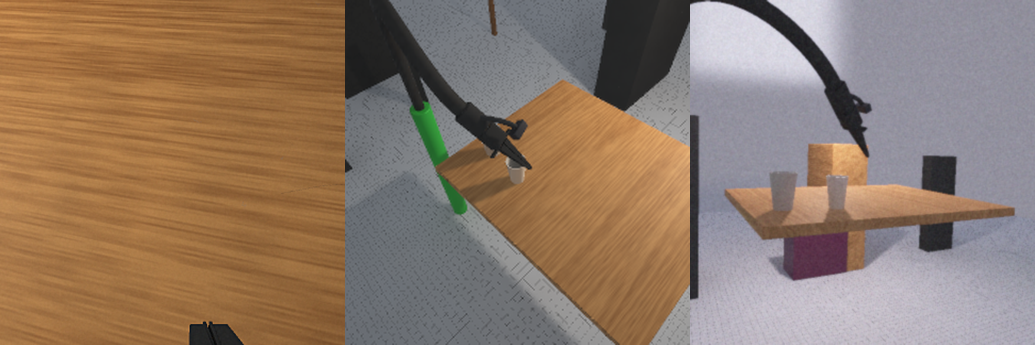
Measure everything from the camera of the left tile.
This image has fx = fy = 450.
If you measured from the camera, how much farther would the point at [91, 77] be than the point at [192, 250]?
~88 mm
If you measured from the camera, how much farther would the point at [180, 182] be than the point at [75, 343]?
~52 mm
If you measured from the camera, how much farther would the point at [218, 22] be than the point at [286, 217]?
~99 mm
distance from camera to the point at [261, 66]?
~381 mm
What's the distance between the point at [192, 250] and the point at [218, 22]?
~217 mm
